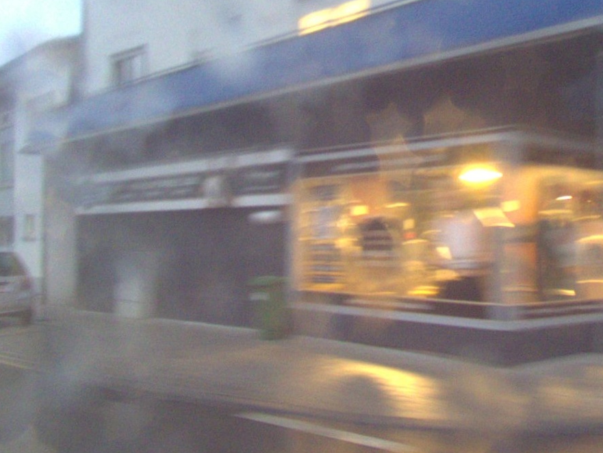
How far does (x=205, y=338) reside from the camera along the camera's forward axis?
431 inches

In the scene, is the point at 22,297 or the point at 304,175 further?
the point at 22,297

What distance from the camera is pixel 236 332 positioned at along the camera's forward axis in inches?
450

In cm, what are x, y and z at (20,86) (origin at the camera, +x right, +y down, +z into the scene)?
(-905, -441, 2309)

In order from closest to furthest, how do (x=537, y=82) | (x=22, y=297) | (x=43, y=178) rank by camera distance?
(x=537, y=82) → (x=22, y=297) → (x=43, y=178)

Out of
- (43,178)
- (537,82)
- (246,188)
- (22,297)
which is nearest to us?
(537,82)

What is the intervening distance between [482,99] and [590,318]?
3.29m

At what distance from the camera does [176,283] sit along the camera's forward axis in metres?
13.8

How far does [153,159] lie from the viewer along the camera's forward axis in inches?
566

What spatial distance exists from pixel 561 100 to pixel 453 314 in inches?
123

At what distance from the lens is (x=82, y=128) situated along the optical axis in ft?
52.6

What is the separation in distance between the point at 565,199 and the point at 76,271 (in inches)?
550

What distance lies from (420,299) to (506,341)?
1.43m

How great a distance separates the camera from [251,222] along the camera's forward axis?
39.3 feet

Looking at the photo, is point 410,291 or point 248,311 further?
point 248,311

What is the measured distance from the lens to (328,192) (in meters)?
10.6

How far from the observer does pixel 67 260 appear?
18.8 metres

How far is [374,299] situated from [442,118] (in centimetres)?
273

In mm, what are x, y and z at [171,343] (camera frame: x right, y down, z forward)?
(-1961, 1721, 10587)

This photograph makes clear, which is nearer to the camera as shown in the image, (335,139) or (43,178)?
(335,139)

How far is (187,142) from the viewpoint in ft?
44.4

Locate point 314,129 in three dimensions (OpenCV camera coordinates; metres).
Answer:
(0.21, -1.48, 10.81)

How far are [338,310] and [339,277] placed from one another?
19.5 inches
